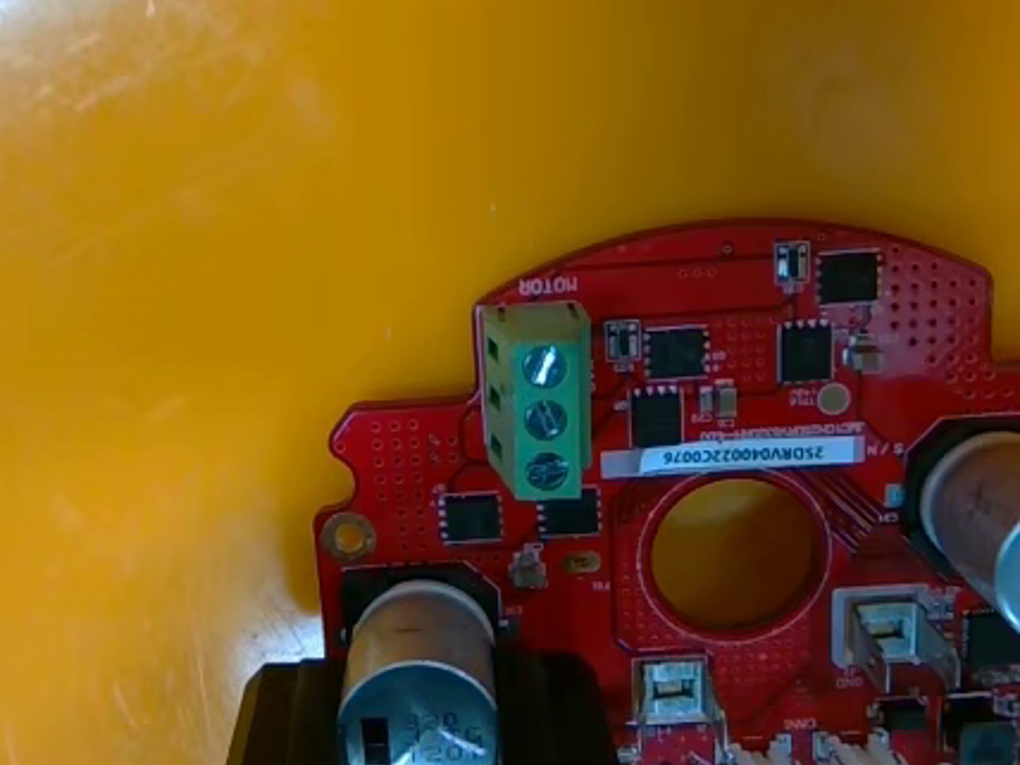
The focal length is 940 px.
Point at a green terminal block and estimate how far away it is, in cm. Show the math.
Location: (537, 375)
Endpoints: (536, 303), (536, 499)
Size in the image = 499 - 303 = 196 px
Physical size ≈ 2.1 cm
Depth = focal length * physical size / size in the image = 940 * 2.1 / 196 = 10.1 cm
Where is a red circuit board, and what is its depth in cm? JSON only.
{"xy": [925, 332], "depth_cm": 10.0}
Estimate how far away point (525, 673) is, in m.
0.098
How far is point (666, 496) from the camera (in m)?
0.106
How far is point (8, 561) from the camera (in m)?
0.113
